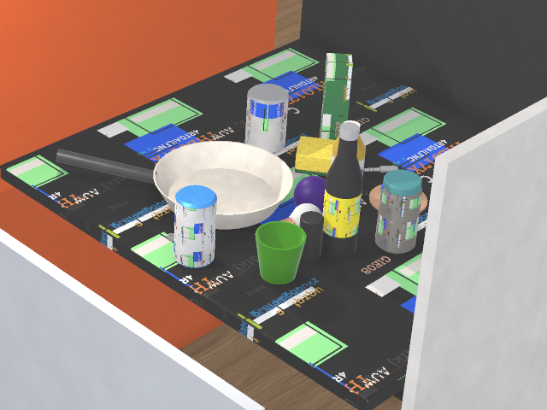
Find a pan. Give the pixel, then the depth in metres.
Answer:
(215,166), 2.658 metres

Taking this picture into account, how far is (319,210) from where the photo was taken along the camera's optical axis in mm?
2488

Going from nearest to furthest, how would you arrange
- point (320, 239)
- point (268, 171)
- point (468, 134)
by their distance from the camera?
point (320, 239) → point (268, 171) → point (468, 134)

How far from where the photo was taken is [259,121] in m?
2.68

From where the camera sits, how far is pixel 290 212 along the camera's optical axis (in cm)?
255.9

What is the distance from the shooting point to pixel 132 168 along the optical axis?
255.3 cm

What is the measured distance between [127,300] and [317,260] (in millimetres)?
877

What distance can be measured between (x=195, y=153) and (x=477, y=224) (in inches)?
30.95

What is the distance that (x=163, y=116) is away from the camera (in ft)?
9.22

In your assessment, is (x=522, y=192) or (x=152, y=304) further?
(x=152, y=304)

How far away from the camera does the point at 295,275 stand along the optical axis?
7.846 ft

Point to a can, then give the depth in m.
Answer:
(267, 117), 2.671 m

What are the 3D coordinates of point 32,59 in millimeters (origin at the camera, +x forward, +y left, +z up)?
(2717, 439, 265)

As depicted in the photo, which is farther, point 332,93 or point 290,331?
point 332,93

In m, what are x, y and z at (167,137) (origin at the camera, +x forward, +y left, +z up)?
(2.749, 0.194, 0.125)

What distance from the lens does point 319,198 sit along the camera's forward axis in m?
2.52

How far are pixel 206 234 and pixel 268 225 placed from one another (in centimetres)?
10.2

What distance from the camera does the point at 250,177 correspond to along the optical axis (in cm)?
264.0

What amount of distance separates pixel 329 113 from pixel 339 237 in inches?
13.40
